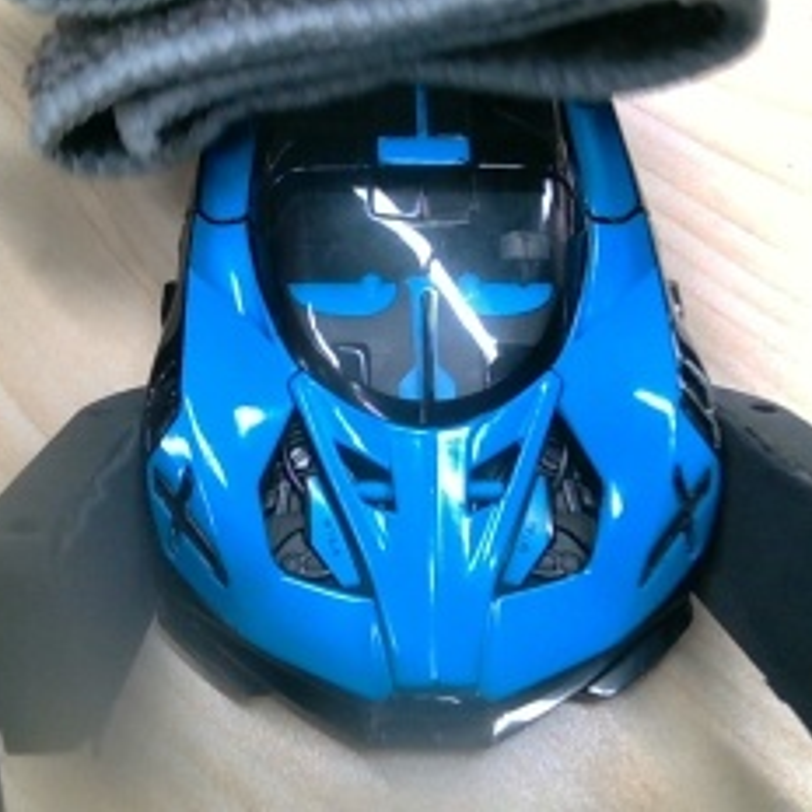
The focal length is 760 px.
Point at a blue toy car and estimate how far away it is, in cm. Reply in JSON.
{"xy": [432, 432], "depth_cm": 7.6}
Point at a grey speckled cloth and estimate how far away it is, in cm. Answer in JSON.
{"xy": [180, 50], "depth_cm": 9.3}
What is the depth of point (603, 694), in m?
0.090
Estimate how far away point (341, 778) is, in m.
0.090
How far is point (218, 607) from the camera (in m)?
0.075
